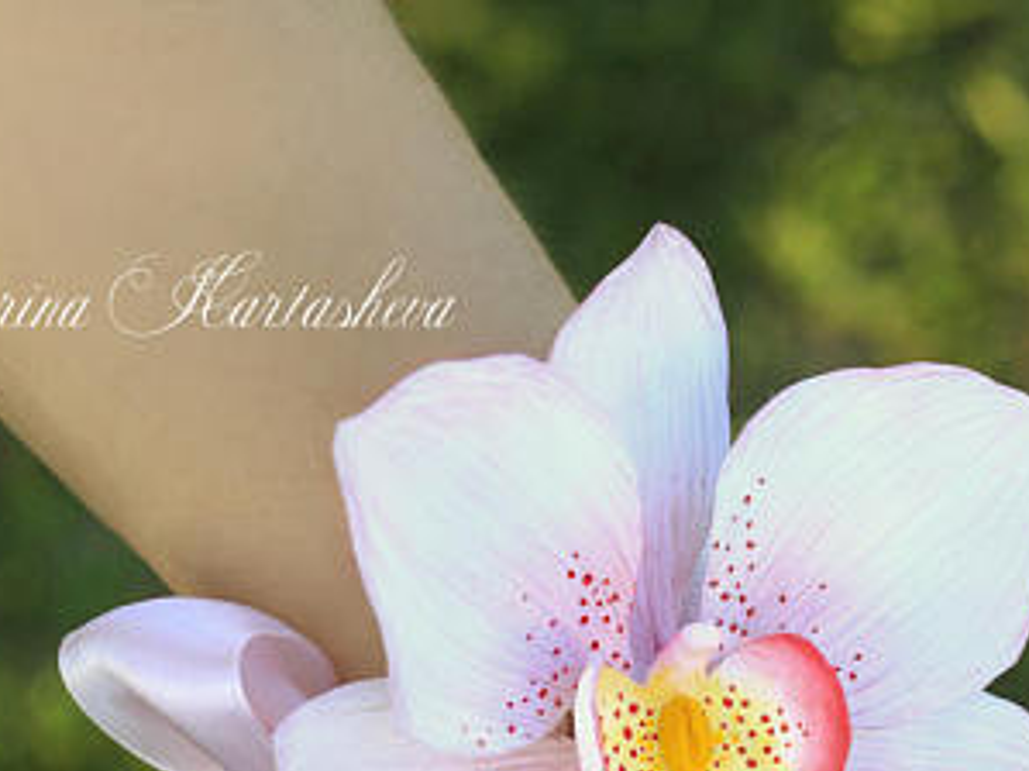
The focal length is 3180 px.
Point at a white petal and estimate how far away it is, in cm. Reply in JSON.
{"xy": [659, 407], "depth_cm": 35.8}
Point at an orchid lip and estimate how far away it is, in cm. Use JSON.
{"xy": [714, 741], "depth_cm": 34.6}
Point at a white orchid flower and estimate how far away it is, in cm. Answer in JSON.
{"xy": [693, 607], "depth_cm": 36.3}
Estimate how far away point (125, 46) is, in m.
0.39
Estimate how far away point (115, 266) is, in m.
0.39
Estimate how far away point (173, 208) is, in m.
0.39
